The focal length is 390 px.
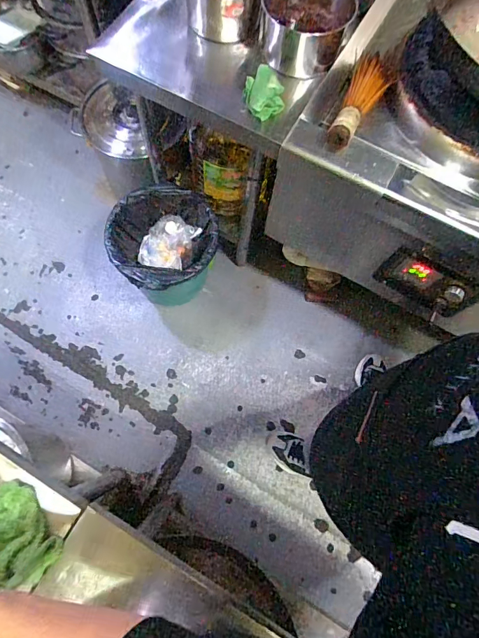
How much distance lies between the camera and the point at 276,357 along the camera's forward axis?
1461mm

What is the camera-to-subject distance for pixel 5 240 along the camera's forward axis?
154.5 cm

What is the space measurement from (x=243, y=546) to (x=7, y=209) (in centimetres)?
154.7

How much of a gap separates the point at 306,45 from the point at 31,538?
0.989 meters

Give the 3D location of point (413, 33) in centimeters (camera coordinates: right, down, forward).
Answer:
(38.4, -63.6, 87.1)

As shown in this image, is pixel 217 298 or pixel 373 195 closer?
pixel 373 195

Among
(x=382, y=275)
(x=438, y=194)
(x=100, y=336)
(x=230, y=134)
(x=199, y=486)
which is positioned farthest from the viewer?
(x=100, y=336)

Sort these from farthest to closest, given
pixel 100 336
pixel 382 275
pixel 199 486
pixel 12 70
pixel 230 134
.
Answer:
pixel 12 70 → pixel 100 336 → pixel 199 486 → pixel 382 275 → pixel 230 134

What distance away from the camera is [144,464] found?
4.285 feet

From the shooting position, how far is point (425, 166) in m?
0.870

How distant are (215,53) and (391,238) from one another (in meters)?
0.578

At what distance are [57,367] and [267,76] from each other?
1147 millimetres

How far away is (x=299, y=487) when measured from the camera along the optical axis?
4.387 feet

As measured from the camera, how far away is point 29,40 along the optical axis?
4.598ft

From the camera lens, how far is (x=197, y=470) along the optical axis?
4.323 feet

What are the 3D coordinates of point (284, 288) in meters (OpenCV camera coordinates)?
(0.169, -0.122, 1.518)

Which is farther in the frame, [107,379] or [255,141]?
[107,379]

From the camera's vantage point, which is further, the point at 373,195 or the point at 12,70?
the point at 12,70

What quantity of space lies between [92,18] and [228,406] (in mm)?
1334

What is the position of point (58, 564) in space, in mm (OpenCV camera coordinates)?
(-259, 349, 562)

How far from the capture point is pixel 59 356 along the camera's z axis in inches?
55.36

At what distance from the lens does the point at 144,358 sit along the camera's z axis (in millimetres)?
1427

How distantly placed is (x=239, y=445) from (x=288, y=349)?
384mm
